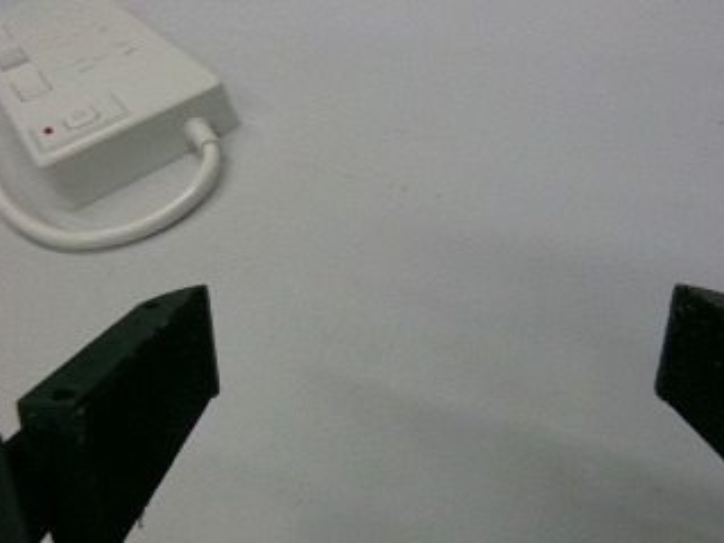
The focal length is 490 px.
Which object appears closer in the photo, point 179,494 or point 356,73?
point 179,494

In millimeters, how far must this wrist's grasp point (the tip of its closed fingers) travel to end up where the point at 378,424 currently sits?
45

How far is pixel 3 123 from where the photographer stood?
285 millimetres

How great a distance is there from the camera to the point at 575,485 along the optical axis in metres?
0.118

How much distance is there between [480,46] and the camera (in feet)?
0.866

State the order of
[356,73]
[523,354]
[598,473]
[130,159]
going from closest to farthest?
[598,473], [523,354], [130,159], [356,73]

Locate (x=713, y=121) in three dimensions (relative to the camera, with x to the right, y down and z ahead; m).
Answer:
(0.147, -0.063, 0.196)

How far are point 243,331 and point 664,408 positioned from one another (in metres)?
0.127

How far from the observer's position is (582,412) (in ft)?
0.424

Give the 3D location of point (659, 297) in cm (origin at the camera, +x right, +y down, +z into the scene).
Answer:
(9.3, 0.8, 14.8)

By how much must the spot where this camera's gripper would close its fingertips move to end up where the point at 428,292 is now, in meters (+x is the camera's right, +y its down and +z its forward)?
(0.007, 0.001, 0.051)

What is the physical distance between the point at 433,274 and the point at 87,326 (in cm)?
12.2

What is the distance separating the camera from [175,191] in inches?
8.65

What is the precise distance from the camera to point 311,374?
150 mm

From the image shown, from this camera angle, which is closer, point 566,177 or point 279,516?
point 279,516

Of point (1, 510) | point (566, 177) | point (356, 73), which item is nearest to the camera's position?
point (1, 510)

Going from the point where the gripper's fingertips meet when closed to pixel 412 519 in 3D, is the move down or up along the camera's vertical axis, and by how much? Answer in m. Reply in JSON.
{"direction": "down", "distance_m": 0.054}

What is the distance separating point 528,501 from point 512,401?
1.03 inches

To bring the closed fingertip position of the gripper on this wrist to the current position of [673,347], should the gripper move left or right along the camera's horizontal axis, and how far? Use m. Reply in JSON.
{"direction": "right", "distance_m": 0.042}

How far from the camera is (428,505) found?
0.398 feet

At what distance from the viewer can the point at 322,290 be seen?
0.171 meters

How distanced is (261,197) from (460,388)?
117mm

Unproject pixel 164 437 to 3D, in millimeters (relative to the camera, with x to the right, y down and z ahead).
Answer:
(-30, 25, 76)

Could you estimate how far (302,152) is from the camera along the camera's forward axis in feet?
0.736

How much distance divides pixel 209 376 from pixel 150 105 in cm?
17.4

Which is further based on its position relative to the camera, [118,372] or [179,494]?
[179,494]

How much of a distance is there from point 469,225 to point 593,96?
0.333ft
